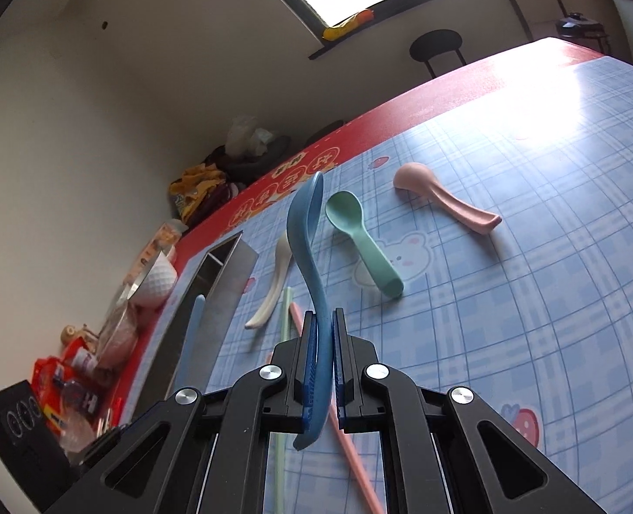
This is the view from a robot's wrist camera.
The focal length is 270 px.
[request] Who's farther from the camera here, pixel (358, 86) or pixel (360, 324)?
[reply] pixel (358, 86)
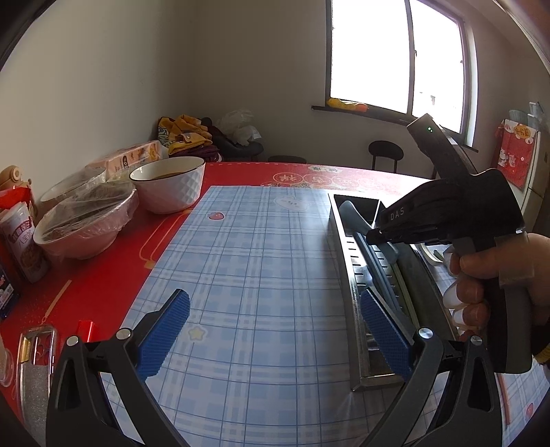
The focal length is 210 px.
[request] Who's farther from the camera here, pixel (431, 107) or pixel (206, 228)?
[reply] pixel (431, 107)
